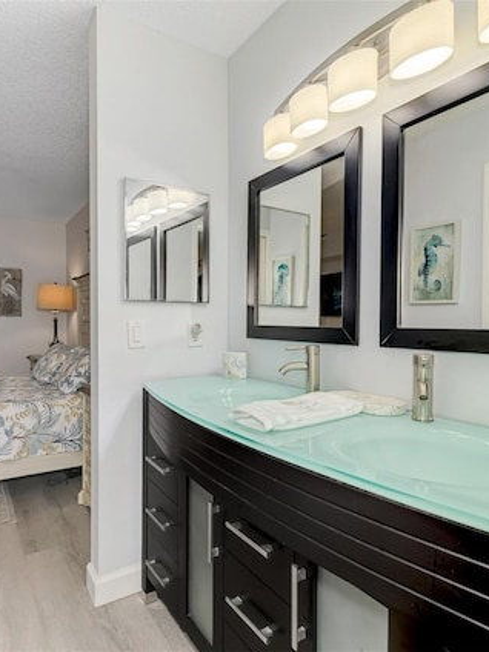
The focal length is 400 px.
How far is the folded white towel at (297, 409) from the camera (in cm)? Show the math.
Edges: (235, 421), (362, 402)
Physical size ≈ 33.7 cm
Size in the image = √((362 − 235)² + (421 − 402)²) = 128 px
Depth = focal length × physical size / size in the image = 400 × 33.7 / 128 = 105.3 cm
